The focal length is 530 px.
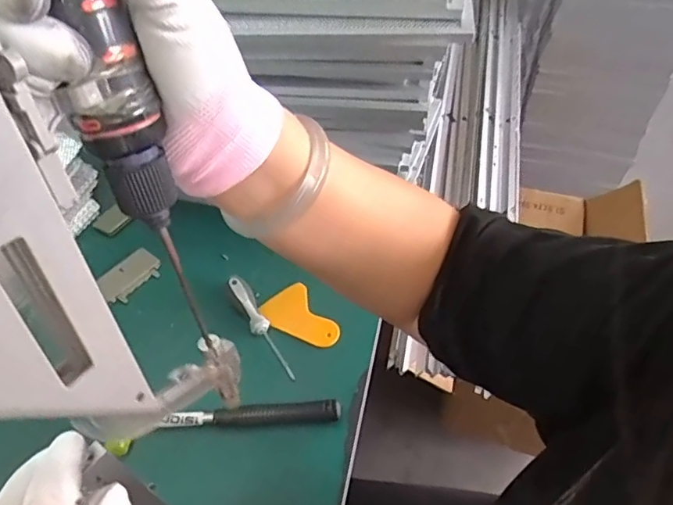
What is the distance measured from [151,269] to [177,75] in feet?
1.753

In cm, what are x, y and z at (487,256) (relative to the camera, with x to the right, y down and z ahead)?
(9.9, 0.2, 34.8)

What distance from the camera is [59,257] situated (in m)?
0.199

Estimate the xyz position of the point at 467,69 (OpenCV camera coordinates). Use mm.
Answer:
(290, -407, 1180)

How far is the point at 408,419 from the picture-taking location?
1308mm

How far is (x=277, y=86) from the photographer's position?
533 mm

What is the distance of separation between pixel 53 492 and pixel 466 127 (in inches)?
41.30

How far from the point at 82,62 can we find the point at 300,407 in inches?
17.88

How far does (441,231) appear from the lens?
36.1cm

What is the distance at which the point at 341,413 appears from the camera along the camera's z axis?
0.563 m

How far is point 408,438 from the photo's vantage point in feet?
4.281

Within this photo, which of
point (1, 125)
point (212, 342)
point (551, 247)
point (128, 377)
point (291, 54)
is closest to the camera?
point (1, 125)

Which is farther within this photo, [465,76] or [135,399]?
[465,76]

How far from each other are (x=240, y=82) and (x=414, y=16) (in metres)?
0.308

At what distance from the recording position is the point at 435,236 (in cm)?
35.7

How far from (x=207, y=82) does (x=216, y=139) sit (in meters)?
0.029

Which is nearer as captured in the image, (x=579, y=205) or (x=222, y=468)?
(x=222, y=468)

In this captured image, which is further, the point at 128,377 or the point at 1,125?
the point at 128,377

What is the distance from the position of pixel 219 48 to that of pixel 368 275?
0.179 meters

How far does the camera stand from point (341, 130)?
56.9cm

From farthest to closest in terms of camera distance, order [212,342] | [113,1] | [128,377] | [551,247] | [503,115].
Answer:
[503,115]
[551,247]
[212,342]
[128,377]
[113,1]

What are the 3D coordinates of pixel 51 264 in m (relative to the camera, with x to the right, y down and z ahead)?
(-0.106, 0.004, 0.197)

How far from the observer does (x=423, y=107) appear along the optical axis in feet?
1.706
